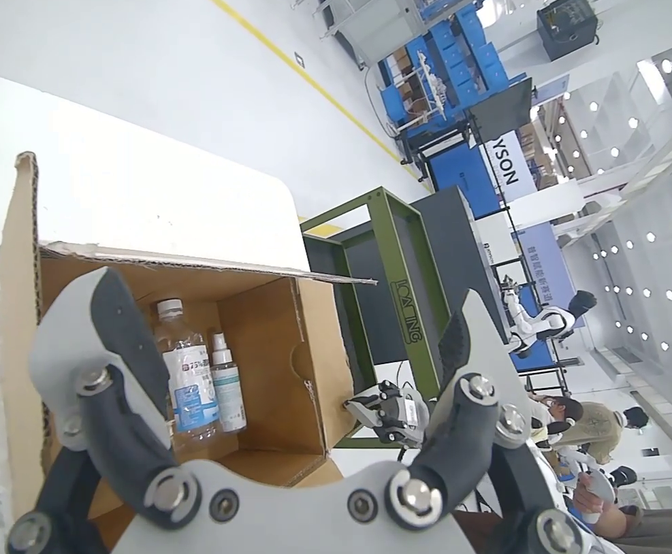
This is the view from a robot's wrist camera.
- Who's farther from the camera here, the small white spray bottle located at x=228, y=382 or the blue label located at x=188, y=376?
- The small white spray bottle.
- How far does the camera sit from pixel x=280, y=485? [millimeters]
- ~328 mm.
- what depth is pixel x=176, y=386 at
[millimeters]
- ~350 mm.
